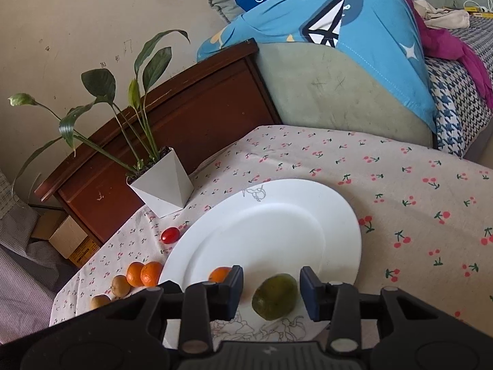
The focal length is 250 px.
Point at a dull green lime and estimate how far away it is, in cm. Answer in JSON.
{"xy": [274, 296], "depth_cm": 16.3}
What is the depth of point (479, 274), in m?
0.127
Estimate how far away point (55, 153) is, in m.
0.595
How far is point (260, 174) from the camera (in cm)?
35.4
